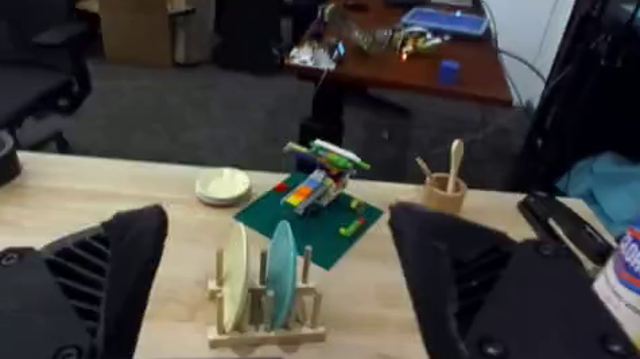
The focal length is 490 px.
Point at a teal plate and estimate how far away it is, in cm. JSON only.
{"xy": [283, 245], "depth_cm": 52.0}
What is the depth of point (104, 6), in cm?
318.2
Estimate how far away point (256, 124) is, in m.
2.769
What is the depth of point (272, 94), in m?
3.110
